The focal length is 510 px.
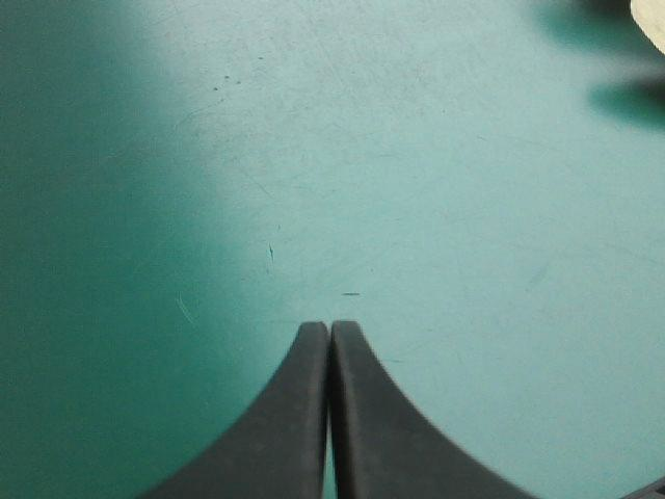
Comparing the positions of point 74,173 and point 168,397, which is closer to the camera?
point 168,397

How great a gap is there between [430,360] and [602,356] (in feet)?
0.26

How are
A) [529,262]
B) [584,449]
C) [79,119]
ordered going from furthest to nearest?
1. [79,119]
2. [529,262]
3. [584,449]

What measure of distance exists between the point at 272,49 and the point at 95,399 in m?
0.26

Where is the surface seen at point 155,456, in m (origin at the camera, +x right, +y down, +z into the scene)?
(-0.076, 0.103, 0.229)

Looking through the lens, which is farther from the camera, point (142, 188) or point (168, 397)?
point (142, 188)

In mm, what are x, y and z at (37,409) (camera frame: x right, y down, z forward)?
(-136, 87, 243)

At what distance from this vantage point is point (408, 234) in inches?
11.26

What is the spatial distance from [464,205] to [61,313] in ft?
0.74

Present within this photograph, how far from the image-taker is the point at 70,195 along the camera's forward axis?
1.017 feet

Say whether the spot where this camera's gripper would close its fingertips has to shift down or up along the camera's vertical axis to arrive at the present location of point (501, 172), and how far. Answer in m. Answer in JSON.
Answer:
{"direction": "up", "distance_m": 0.062}

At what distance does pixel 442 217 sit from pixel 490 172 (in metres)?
0.04

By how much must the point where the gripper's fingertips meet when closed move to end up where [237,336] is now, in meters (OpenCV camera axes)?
(-0.047, 0.025, 0.138)

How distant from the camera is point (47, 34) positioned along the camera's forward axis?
0.39 metres

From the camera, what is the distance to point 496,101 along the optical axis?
33.8 centimetres

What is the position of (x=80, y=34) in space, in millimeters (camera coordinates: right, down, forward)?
(-187, -143, 392)

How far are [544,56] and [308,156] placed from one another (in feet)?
0.60

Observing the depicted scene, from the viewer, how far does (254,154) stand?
1.055ft

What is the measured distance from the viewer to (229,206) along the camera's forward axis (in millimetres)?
301

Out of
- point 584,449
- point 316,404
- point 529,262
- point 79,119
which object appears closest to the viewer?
point 316,404

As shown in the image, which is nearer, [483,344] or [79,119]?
[483,344]

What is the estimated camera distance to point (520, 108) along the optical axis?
13.12 inches

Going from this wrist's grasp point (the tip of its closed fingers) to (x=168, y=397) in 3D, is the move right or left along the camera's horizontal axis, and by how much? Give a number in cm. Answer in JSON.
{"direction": "left", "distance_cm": 7.7}

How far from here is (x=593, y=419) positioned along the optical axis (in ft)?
0.76

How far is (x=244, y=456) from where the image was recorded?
2.63 inches

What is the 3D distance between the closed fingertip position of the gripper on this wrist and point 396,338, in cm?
14.0

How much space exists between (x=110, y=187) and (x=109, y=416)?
5.36 inches
